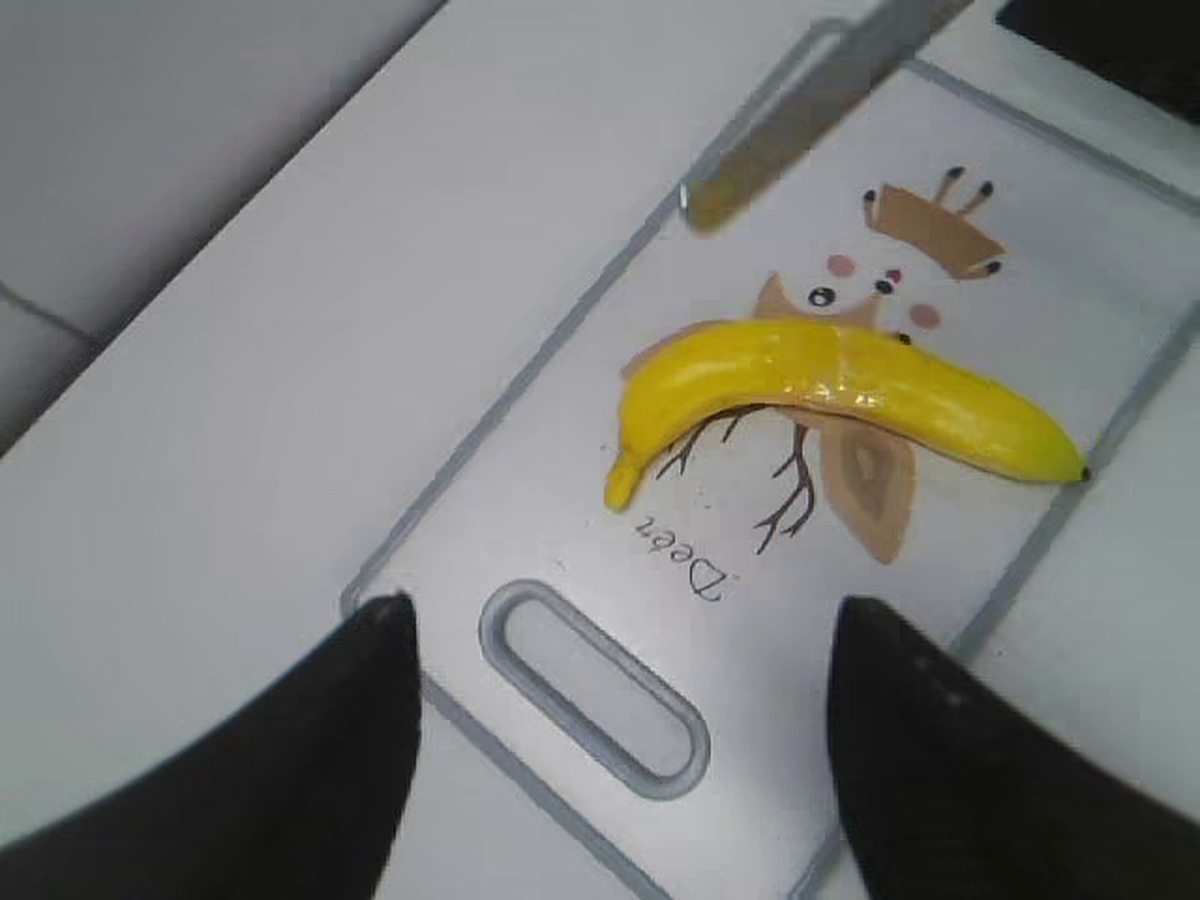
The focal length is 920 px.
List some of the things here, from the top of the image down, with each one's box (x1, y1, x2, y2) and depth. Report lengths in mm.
1. white cutting board: [362, 71, 1200, 898]; 396 mm
2. yellow banana: [606, 319, 1088, 510]; 365 mm

